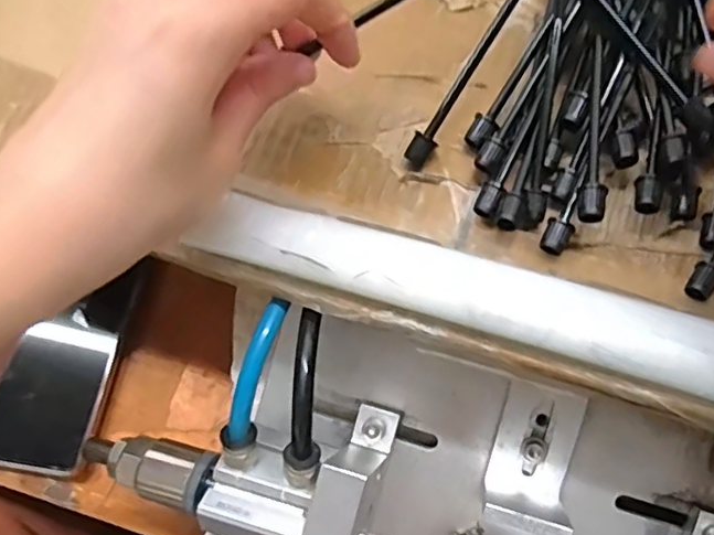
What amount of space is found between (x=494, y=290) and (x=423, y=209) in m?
0.05

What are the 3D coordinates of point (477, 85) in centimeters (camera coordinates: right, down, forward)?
(5.1, -7.4, 27.7)

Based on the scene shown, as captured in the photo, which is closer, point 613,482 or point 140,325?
point 613,482

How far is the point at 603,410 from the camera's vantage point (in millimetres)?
290

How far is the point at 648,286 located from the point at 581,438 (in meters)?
0.10

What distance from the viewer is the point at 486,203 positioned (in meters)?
0.24

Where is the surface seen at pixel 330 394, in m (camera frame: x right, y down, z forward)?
(-0.013, 0.065, 0.320)

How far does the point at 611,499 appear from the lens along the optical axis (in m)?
0.28

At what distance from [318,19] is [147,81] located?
0.06 meters

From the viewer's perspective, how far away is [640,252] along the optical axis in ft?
0.78

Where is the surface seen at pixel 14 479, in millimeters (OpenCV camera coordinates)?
(-197, 125, 379)

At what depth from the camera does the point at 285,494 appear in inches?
10.23

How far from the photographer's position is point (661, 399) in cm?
21.2

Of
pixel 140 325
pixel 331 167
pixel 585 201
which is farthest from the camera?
pixel 140 325

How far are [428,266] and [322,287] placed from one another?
0.142 ft

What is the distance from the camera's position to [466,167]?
0.26m

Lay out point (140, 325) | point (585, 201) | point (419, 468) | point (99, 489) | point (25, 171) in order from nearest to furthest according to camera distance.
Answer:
point (25, 171) → point (585, 201) → point (419, 468) → point (99, 489) → point (140, 325)

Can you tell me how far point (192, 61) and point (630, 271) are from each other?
16.3 cm

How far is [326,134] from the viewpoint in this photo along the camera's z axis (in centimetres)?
27.9

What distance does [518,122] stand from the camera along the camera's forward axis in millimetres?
254

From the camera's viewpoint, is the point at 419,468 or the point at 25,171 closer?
the point at 25,171

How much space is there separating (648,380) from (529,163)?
0.305 ft
